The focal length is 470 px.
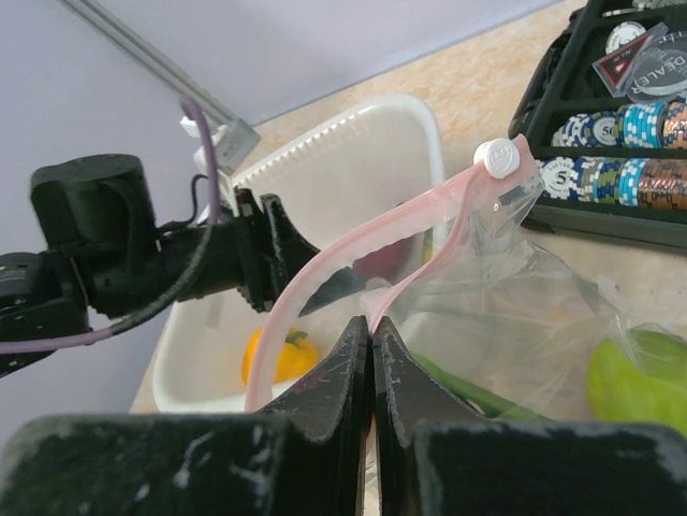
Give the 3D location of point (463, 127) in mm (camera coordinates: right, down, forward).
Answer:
(152, -165, 578)

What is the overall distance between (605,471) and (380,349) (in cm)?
8.4

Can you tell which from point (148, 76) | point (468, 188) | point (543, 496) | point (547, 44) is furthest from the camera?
point (148, 76)

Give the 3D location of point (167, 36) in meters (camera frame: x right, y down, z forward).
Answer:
(-0.314, -0.400, 0.865)

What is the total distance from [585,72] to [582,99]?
1.40 inches

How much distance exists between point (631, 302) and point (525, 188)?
24.6 centimetres

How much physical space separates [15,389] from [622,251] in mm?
832

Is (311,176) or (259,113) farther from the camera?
(259,113)

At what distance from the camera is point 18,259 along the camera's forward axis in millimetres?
342

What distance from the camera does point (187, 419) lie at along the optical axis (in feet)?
0.113

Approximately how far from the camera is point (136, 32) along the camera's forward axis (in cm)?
87.9

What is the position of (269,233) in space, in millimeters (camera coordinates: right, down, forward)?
(-55, -18, 361)

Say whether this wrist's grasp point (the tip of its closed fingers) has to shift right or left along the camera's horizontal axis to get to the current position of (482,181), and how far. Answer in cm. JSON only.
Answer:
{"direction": "right", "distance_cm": 4.4}

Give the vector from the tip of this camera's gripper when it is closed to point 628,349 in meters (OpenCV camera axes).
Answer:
(0.188, 0.042, 0.155)

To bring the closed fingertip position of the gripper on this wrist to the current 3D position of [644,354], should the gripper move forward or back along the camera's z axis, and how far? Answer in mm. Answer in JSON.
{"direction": "forward", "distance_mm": 150}

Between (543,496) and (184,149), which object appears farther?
(184,149)

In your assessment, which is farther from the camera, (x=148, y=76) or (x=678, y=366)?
(x=148, y=76)

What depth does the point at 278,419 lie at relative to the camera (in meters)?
0.036

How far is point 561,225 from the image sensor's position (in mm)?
395

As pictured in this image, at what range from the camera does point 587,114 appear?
0.400 metres

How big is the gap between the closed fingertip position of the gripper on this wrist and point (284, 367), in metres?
0.374

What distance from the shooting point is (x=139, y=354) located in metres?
0.861

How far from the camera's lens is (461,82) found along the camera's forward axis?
0.622 metres

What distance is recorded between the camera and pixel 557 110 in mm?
424

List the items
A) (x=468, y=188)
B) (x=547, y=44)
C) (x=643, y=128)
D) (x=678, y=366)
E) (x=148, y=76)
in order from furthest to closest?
(x=148, y=76)
(x=547, y=44)
(x=643, y=128)
(x=678, y=366)
(x=468, y=188)

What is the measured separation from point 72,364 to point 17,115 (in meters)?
0.400

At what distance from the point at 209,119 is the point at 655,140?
2.844 ft
